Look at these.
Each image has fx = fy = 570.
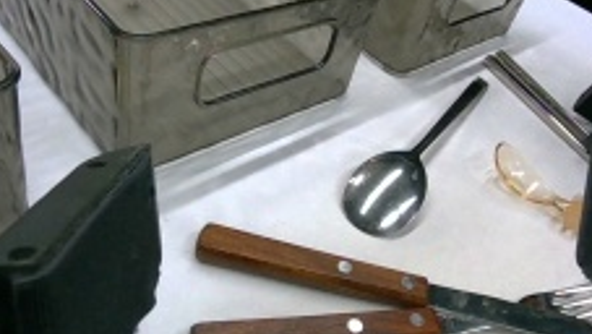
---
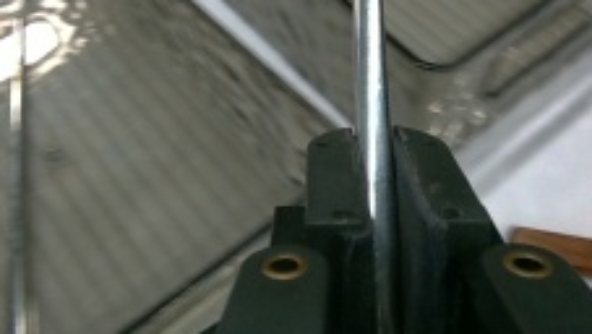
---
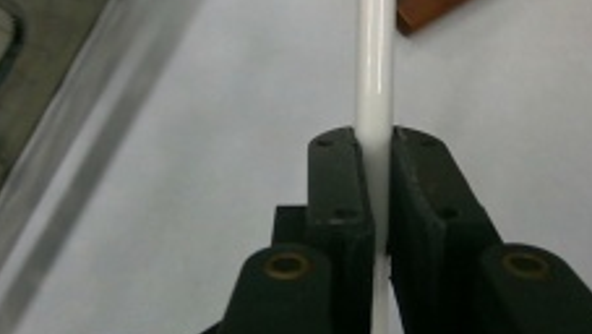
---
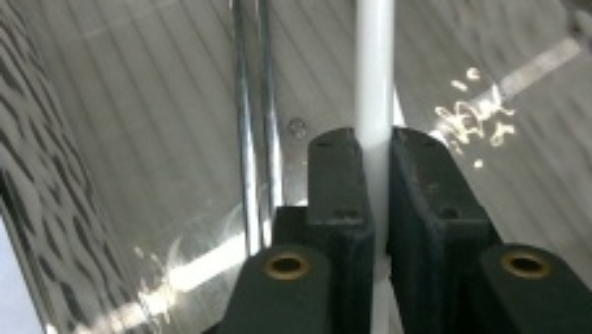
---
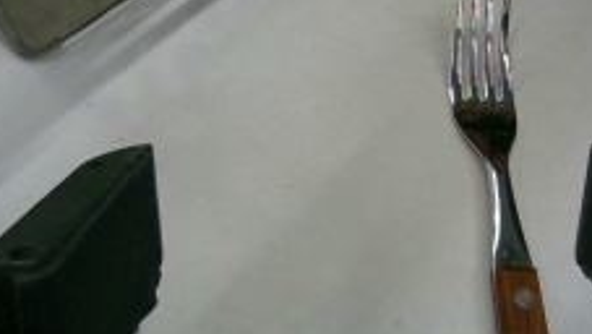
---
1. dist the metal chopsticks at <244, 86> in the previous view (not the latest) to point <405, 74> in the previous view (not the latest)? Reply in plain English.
I get 6.2 centimeters.
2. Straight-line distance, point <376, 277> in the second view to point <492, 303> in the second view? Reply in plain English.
My estimate is 2.6 centimeters.
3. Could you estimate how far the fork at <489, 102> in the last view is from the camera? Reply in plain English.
The camera is 20.8 centimeters from the fork at <489, 102> in the last view.
